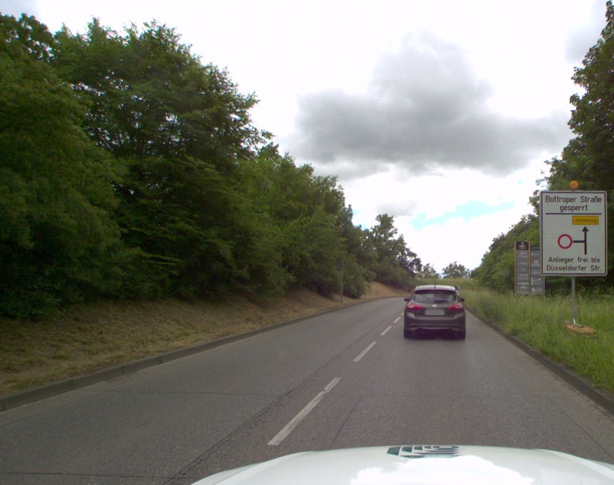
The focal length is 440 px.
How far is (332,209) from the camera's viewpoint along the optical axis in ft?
94.5

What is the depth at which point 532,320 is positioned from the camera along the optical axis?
454 inches

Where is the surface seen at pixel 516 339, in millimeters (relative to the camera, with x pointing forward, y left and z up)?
(9867, -5184, -2359)

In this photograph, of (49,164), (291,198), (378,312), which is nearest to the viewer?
(49,164)

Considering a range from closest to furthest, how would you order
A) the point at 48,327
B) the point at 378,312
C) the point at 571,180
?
1. the point at 48,327
2. the point at 571,180
3. the point at 378,312

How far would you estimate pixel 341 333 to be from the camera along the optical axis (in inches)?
531

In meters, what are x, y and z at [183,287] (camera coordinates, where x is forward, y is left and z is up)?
(15.81, 3.81, -1.51)

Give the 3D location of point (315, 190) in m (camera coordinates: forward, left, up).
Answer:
(26.10, -0.72, 2.90)

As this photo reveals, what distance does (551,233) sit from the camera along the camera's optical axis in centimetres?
936

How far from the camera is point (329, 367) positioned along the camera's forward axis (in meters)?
8.06

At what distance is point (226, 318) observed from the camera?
16.3 meters

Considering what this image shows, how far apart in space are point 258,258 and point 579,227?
13497 mm

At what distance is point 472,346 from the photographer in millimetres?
10045

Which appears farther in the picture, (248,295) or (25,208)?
(248,295)

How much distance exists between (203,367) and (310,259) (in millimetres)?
14188

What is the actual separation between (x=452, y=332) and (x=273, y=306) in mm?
10861

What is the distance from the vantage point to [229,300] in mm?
18633

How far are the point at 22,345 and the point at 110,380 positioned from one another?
259cm

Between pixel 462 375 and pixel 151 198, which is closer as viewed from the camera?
pixel 462 375

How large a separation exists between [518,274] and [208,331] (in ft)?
45.1

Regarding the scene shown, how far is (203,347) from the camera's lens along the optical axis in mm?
10626

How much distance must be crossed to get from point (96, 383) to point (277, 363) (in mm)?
2834

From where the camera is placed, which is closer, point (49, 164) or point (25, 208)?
point (25, 208)
